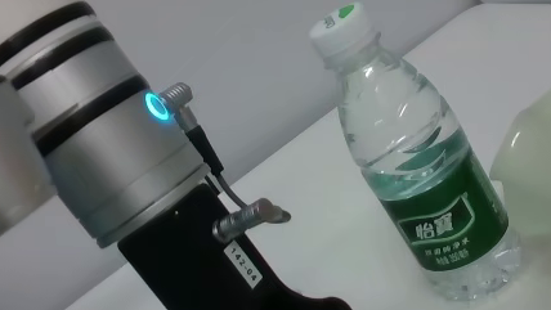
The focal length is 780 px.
Input: Find the distance between the bottle and the camera. In millimetres, please. Answer in JSON.
Output: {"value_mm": 402}
Input: Find the distance between the green label at column 453, row 223 and the camera. In millimetres, please. Answer in JSON.
Output: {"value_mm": 418}
Input: Set the gripper width for the bottle: how wide is it? In millimetres, please. Answer in JSON.
Output: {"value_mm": 56}
Input: How much does the bottle measure along its longest side? In millimetres, please. Answer in JSON.
Output: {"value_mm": 179}
